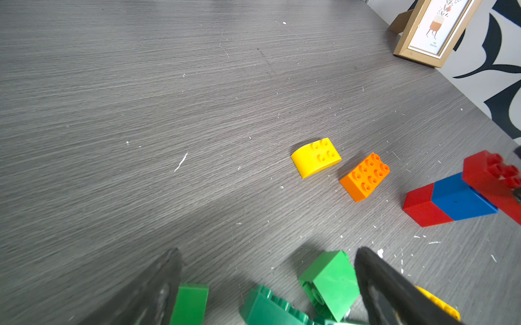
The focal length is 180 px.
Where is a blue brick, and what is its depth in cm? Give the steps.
Pixel: (454, 197)
Endpoints: (448, 215), (473, 189)
Apparent span = sqrt((473 - 448)**2 + (215 - 189)**2) = 36 px
Physical span ~ 3.8 cm
Depth = focal length * physical span / apparent span = 180 * 3.8 / 36 = 19.0 cm
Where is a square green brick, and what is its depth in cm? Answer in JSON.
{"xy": [328, 281], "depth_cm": 14.8}
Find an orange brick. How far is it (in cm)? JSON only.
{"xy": [361, 182], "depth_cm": 21.9}
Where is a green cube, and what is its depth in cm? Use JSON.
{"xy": [192, 295], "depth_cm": 12.2}
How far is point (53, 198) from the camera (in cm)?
15.1
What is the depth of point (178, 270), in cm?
9.4
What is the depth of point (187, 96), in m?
0.237
